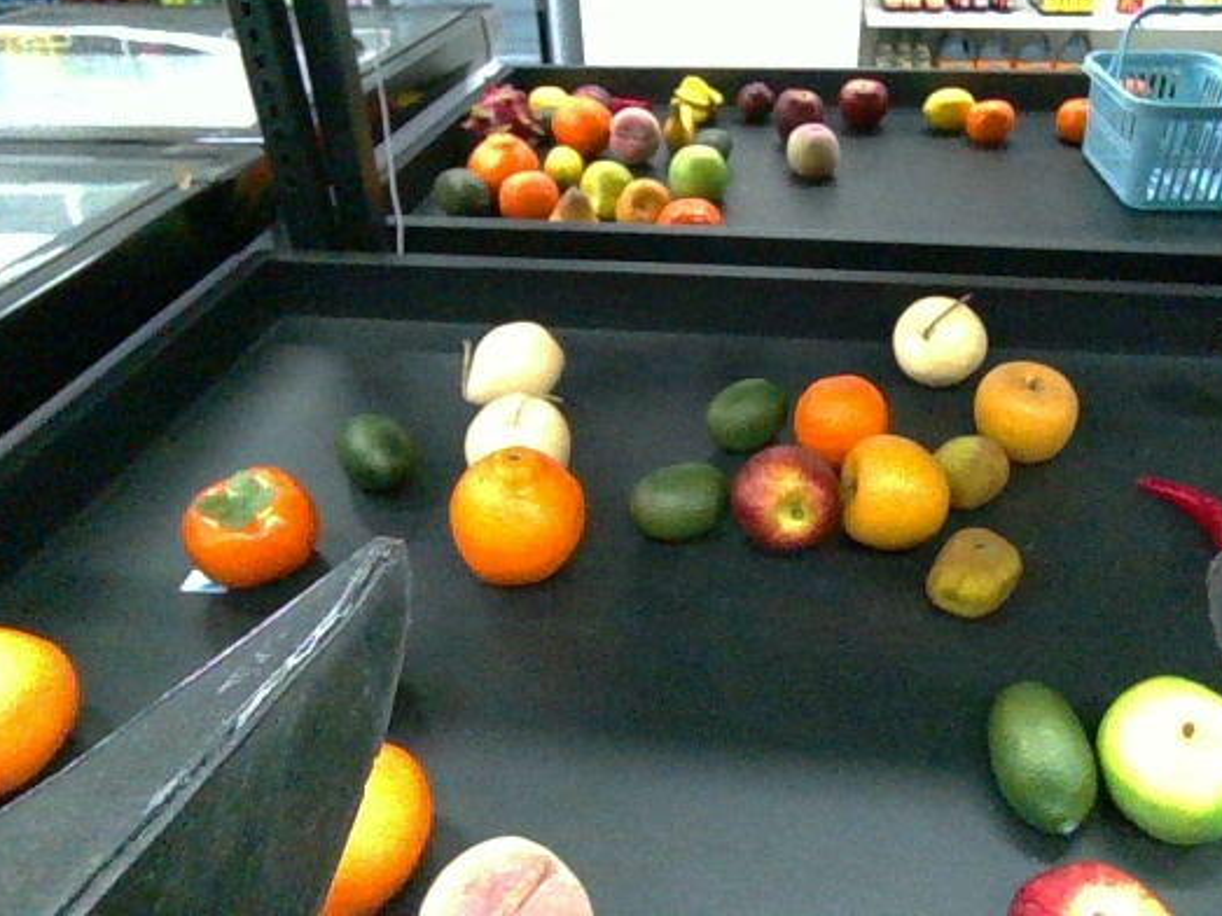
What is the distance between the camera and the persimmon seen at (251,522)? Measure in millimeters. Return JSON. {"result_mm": 649}
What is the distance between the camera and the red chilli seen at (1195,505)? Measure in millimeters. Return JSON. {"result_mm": 730}
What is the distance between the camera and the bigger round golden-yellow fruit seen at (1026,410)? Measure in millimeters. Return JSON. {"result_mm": 777}
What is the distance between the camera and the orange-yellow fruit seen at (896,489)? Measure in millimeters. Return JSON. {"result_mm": 690}
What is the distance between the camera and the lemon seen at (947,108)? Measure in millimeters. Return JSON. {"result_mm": 1581}
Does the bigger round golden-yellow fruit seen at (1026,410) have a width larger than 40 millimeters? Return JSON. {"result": true}
